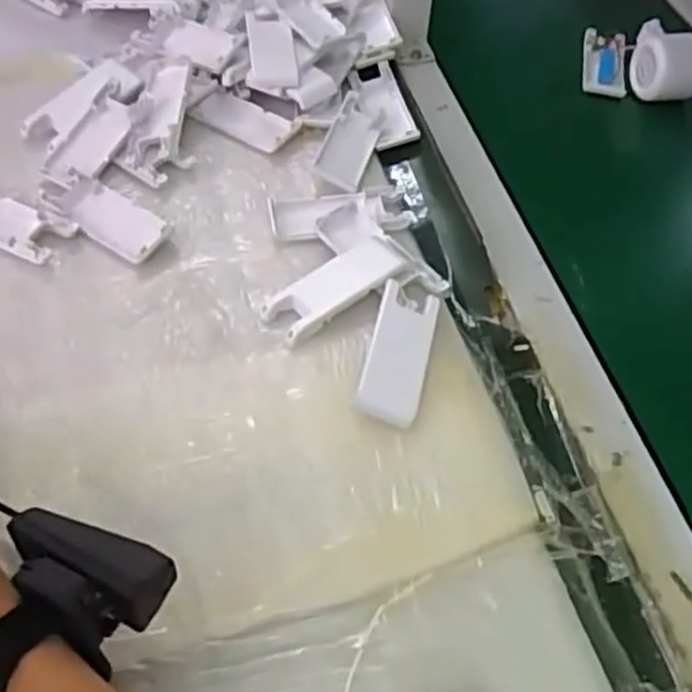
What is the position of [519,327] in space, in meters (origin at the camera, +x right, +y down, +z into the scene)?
(0.119, -0.013, 0.508)

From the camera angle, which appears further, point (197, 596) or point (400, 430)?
point (400, 430)

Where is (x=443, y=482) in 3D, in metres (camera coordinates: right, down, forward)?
(0.057, 0.079, 0.433)

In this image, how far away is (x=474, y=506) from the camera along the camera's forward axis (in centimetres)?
42.6

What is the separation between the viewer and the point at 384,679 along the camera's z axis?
1.245 feet

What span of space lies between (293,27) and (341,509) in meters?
0.429

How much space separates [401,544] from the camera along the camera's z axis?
0.412 meters

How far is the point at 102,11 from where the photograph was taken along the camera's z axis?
2.254 ft

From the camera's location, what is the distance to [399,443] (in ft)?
1.452

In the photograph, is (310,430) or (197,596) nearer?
(197,596)

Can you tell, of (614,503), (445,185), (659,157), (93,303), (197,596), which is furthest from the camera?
(659,157)

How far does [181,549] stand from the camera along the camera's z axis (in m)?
0.404

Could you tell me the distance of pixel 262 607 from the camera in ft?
1.283

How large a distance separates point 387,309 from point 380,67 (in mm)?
285

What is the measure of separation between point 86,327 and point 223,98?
0.252m

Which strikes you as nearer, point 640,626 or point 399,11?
point 640,626

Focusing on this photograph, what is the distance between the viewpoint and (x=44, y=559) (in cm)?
32.4

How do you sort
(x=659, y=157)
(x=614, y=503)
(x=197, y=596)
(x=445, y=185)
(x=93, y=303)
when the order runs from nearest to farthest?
1. (x=197, y=596)
2. (x=614, y=503)
3. (x=93, y=303)
4. (x=445, y=185)
5. (x=659, y=157)

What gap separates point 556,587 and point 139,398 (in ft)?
0.873

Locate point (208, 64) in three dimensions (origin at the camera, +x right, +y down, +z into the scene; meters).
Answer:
(-0.114, -0.235, 0.623)

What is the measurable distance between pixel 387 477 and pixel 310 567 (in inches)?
2.66

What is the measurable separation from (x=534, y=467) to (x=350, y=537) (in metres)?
0.121

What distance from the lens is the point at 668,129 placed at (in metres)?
0.687
